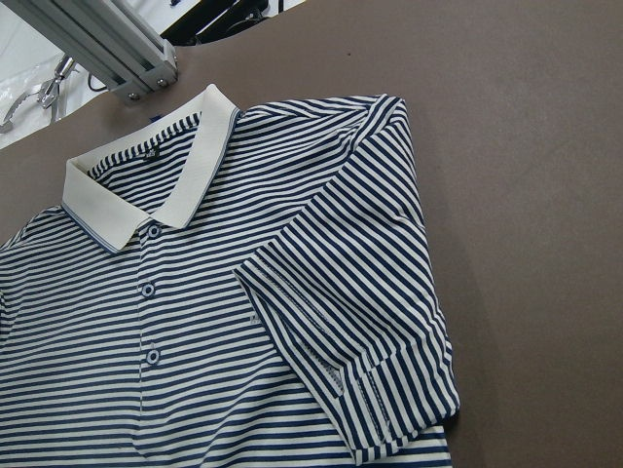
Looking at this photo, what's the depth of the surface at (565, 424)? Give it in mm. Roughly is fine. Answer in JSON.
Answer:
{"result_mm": 224}
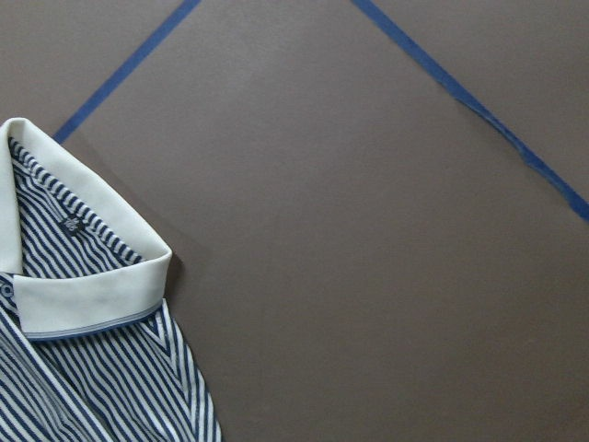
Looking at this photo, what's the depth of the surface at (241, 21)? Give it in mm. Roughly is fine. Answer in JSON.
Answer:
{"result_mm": 317}
